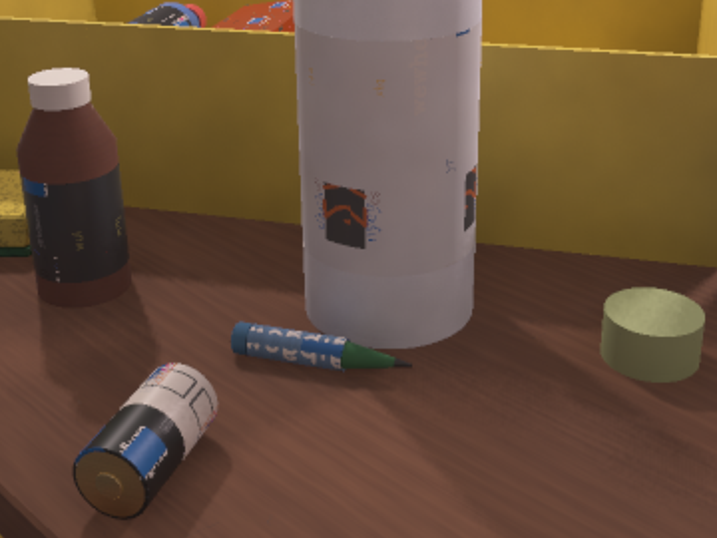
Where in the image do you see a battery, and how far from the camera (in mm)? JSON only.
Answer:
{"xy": [146, 441], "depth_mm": 409}

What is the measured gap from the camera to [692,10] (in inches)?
35.69

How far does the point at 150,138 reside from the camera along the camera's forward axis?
648mm

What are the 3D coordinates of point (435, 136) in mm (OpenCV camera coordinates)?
(35, -60, 473)

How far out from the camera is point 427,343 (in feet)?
1.715

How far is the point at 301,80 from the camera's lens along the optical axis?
1.588 ft

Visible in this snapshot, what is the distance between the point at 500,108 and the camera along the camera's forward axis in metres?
0.580

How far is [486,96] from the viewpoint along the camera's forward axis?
579 millimetres

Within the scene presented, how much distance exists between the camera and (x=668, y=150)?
0.567 m

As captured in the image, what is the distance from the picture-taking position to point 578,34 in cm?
94.2

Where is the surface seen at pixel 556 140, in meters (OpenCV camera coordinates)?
(0.110, -0.072, 0.580)
